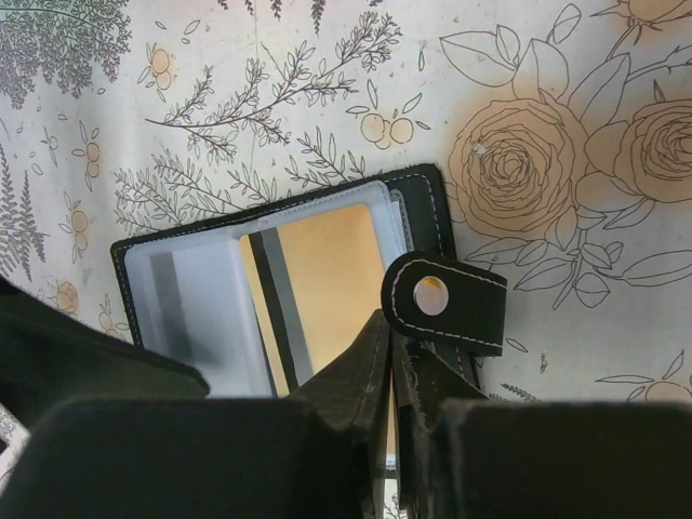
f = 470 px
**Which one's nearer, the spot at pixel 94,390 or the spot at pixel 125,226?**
the spot at pixel 94,390

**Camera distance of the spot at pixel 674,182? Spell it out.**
eleven centimetres

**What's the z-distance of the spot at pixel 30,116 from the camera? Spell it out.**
twenty-six centimetres

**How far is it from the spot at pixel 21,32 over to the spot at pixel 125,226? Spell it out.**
twelve centimetres

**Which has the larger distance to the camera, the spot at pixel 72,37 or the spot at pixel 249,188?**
the spot at pixel 72,37

